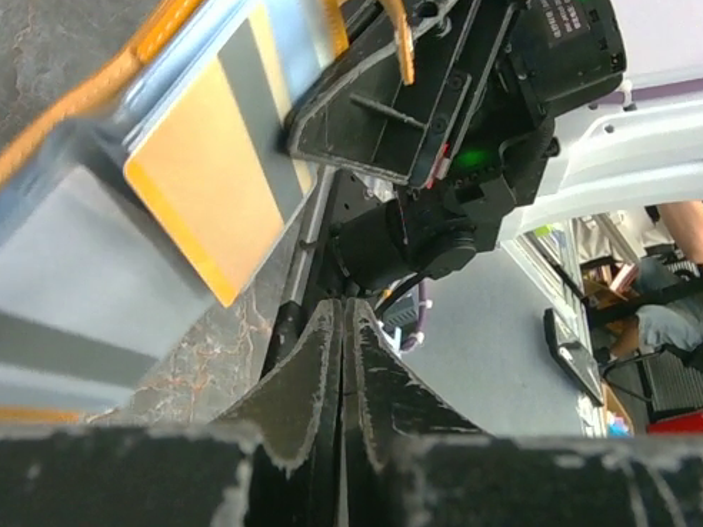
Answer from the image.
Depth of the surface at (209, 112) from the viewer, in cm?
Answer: Maybe 14.2 centimetres.
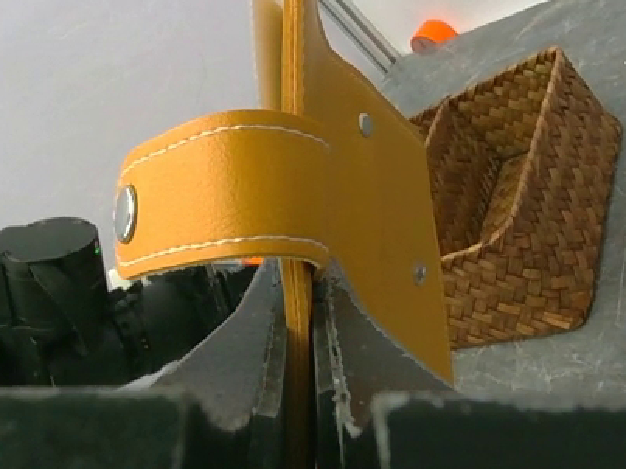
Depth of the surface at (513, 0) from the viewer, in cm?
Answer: Maybe 79.3 centimetres.
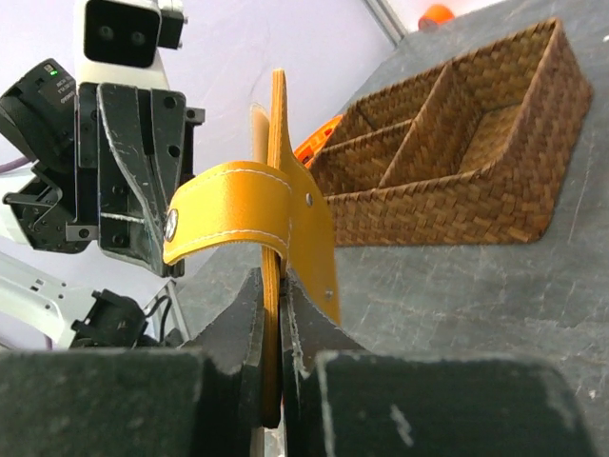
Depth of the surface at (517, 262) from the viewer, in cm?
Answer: Maybe 32.1 centimetres.
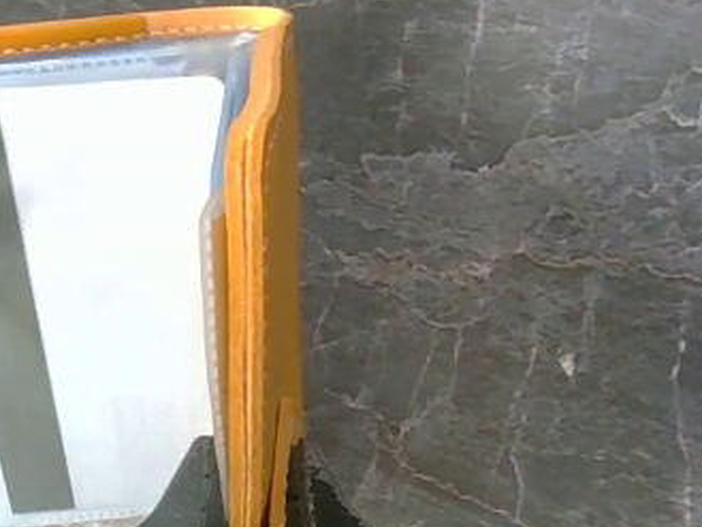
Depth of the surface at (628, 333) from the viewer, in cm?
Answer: Maybe 17.5 centimetres.
